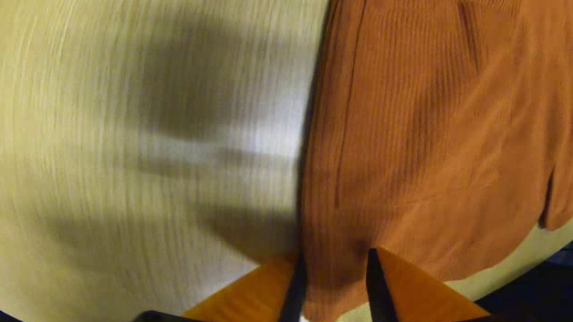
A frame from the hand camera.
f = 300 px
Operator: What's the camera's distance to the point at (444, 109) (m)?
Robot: It's 0.128 meters away.
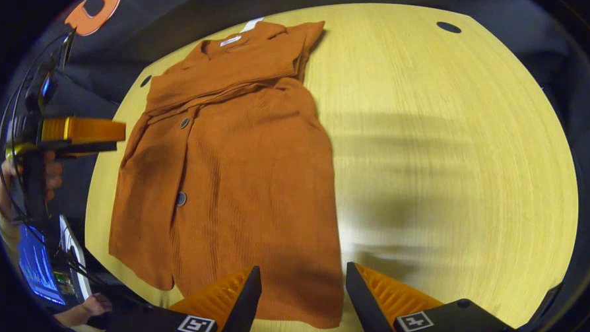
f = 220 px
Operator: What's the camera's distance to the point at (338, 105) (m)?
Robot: It's 0.254 meters away.
